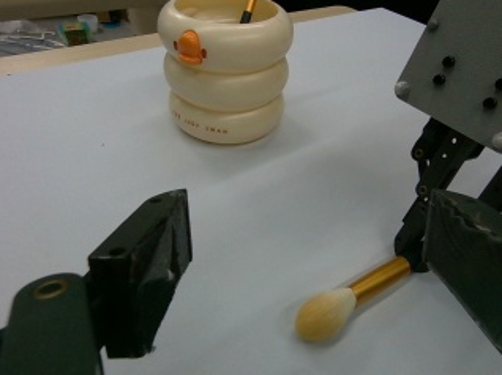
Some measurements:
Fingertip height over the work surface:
10.0 cm.
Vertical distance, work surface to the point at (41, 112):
0.0 cm.
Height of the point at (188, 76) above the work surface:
6.2 cm.
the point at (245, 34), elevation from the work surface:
9.5 cm.
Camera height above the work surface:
18.2 cm.
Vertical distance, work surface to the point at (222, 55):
8.3 cm.
